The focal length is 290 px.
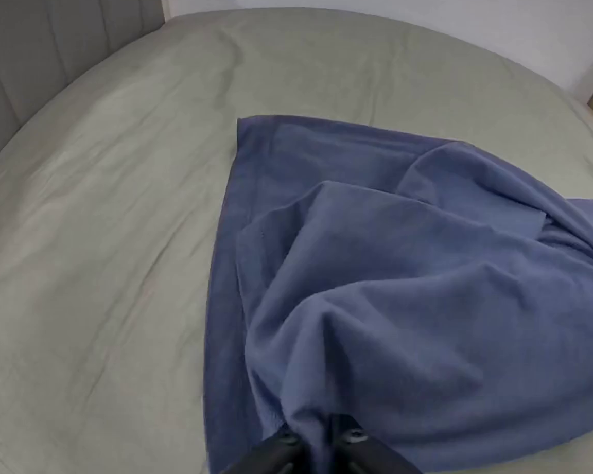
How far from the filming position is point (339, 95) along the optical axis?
300 millimetres

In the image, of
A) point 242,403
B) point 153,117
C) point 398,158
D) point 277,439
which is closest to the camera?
point 277,439

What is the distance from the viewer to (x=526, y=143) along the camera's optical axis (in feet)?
0.97

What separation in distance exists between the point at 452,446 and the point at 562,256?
0.17 metres

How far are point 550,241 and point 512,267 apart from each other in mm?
73

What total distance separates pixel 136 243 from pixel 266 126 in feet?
0.45

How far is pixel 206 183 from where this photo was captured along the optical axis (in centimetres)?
20.7

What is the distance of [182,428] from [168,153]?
0.684ft

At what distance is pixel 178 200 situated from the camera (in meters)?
0.20

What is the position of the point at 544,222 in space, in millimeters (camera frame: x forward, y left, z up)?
(186, -203, 24)

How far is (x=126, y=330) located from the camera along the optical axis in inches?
5.47

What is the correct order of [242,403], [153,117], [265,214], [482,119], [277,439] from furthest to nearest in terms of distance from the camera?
[482,119] > [153,117] > [265,214] > [242,403] > [277,439]

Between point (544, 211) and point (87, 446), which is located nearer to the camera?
point (87, 446)

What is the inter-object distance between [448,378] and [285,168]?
0.17m

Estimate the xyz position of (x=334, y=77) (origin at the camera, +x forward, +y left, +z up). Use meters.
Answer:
(0.333, -0.043, 0.199)

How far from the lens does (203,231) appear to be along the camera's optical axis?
18.0 centimetres

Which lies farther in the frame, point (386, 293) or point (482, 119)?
point (482, 119)

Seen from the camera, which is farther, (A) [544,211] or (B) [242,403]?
(A) [544,211]

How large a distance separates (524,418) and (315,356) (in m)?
0.12

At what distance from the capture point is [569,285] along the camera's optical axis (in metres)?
0.14

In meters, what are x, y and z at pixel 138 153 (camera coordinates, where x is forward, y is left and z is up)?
(0.237, 0.140, 0.080)

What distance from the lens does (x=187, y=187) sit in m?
0.20

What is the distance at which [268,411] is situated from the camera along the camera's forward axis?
0.357 ft
